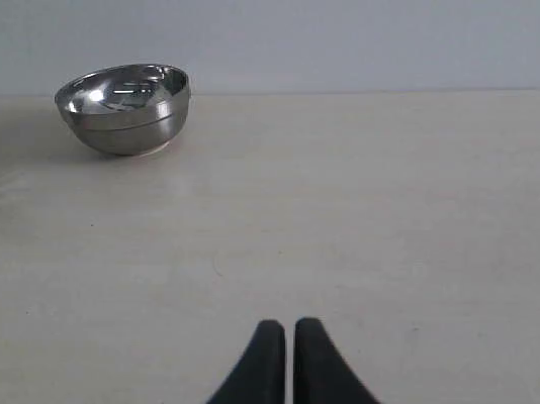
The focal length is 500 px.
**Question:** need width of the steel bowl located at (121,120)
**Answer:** 12.3 cm.

